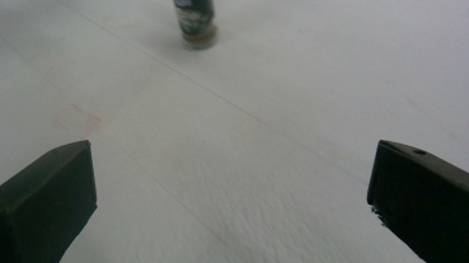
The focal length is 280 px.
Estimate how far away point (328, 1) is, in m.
0.306
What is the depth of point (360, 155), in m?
0.201
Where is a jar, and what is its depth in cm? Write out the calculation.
Location: (195, 14)
Endpoints: (177, 16), (212, 11)
Size in the image = √((212 - 177)² + (16 - 11)²) = 35 px
Real size ≈ 3.4 cm
Depth = focal length · real size / size in the image = 280 · 3.4 / 35 = 27.2 cm
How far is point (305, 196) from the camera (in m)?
0.191
